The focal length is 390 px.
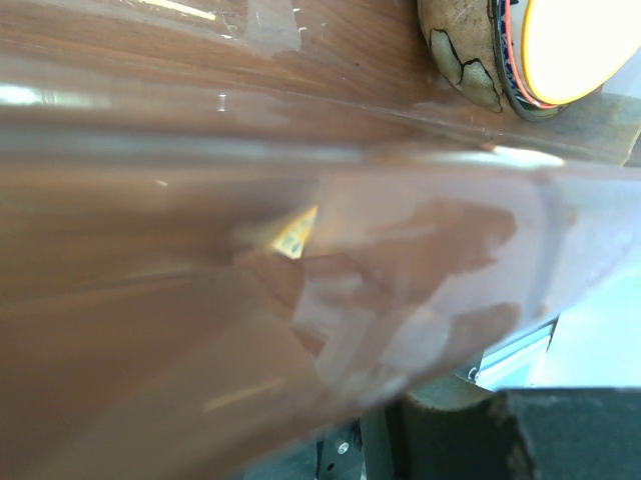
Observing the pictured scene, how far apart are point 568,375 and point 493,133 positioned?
1.327 ft

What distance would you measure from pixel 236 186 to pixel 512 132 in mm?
216

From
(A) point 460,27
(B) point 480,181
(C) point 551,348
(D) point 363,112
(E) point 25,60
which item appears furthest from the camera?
(C) point 551,348

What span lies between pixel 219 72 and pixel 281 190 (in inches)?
2.33

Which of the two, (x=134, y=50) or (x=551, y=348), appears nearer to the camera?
(x=134, y=50)

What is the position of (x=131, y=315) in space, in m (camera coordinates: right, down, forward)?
(-0.084, 0.031, 0.167)

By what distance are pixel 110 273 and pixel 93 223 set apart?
22mm

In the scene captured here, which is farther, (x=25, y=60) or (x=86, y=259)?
(x=86, y=259)

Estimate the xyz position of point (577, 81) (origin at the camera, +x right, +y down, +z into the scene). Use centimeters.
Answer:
(12.3, -8.0, 19.0)

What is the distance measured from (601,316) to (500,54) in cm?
44.4

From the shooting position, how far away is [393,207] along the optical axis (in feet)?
0.76

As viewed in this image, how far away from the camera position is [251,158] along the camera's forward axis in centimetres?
17.9

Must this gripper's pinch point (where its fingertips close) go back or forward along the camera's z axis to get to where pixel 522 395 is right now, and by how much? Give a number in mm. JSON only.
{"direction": "back", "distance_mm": 115}

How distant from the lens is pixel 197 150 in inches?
6.44

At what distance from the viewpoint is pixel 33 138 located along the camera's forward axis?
13.0 centimetres

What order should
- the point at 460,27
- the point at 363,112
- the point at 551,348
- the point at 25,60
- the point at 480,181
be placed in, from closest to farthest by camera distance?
the point at 25,60 → the point at 460,27 → the point at 363,112 → the point at 480,181 → the point at 551,348

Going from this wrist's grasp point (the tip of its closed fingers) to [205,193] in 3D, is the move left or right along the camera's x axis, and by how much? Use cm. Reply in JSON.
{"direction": "left", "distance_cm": 4.5}

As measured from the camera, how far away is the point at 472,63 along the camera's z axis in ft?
0.59

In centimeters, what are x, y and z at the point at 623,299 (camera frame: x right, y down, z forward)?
(35.3, 6.7, 45.9)

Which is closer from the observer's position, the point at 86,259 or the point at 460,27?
the point at 86,259

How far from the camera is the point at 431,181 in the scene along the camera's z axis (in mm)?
247

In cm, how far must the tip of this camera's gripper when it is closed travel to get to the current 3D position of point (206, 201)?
6.7

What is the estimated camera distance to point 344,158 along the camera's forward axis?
0.680 ft

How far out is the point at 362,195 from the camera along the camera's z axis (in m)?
0.22

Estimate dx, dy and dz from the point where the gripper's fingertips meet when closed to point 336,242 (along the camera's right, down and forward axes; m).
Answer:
(0.013, -0.025, 0.066)

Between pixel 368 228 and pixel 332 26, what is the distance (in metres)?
0.10

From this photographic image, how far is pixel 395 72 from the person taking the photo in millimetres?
211
